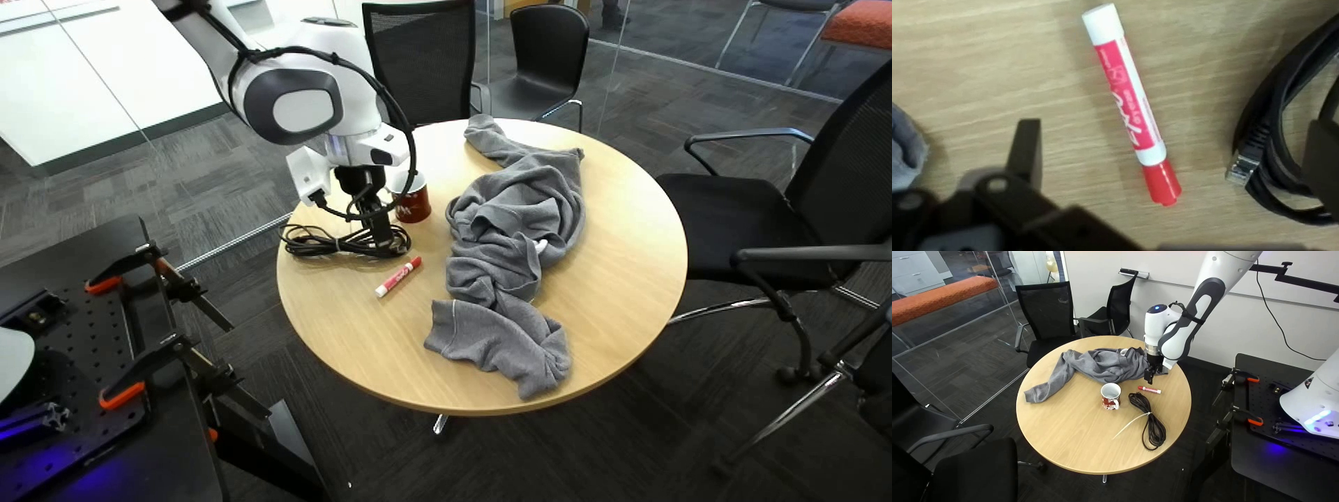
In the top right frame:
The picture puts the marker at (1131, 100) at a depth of 10.5 inches.
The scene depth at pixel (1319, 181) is 6.2 inches.
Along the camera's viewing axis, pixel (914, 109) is 11.0 inches out.
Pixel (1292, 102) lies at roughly 11.2 inches from the camera.
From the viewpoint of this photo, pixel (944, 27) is 10.4 inches away.
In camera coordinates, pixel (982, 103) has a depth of 11.0 inches.
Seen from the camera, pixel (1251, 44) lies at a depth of 10.7 inches.
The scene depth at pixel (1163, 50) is 10.7 inches.
